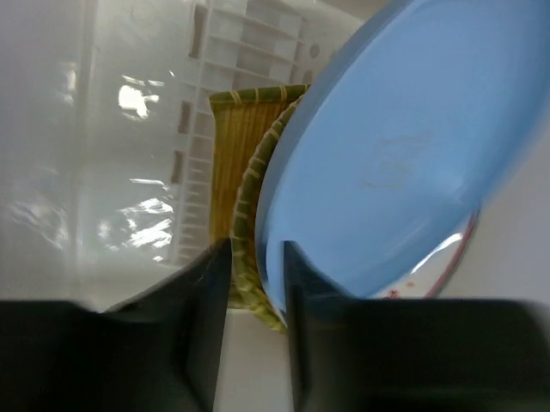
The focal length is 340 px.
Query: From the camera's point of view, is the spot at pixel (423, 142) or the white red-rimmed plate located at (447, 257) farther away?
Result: The white red-rimmed plate located at (447, 257)
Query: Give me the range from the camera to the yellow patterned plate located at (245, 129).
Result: 18.8 cm
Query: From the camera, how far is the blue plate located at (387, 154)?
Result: 17.7 cm
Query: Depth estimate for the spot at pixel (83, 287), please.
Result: 21.1 cm
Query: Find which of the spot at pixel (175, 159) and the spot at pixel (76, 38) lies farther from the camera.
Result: The spot at pixel (175, 159)
